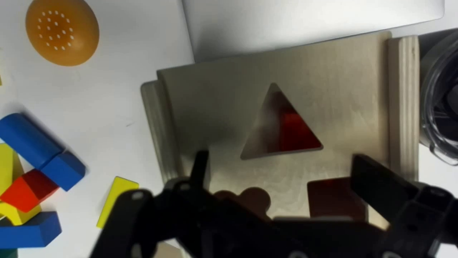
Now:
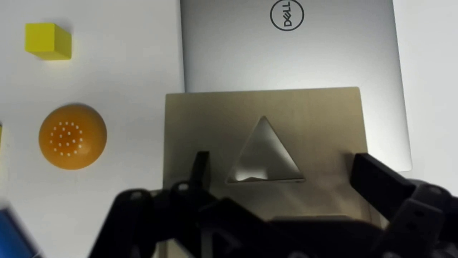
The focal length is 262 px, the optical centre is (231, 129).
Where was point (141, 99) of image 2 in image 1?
out of view
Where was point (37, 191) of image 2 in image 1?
[43, 92]
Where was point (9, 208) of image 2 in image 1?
[21, 111]
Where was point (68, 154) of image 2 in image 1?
[62, 47]
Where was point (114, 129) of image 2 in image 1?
[105, 17]
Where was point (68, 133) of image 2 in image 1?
[56, 23]
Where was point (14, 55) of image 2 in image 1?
out of view
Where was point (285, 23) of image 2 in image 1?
out of view
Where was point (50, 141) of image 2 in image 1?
[39, 34]
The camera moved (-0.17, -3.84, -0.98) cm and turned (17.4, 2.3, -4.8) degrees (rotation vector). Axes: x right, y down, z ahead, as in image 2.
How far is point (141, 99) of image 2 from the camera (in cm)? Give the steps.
Match in image 1: out of view, so can't triangulate
Depth ≈ 28.6 cm
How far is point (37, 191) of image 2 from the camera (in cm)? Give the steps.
Match in image 1: (43, 92)
Lens distortion: small
Corrected for the turn = (43, 92) rotated by (-17.4, -2.3, 4.8) degrees = (28, 156)
Shift in y = 156 - 191 = -35 px
Pixels from centre = 156 - 129 = 27 px
Depth = (focal length · move down - pixels from centre · move ahead) / shift = (262 · (-3.84) - 27 · (-0.98)) / (-35) = (-1006.08 - (-26.46)) / (-35) = -979.62 / (-35) = 28.0 cm
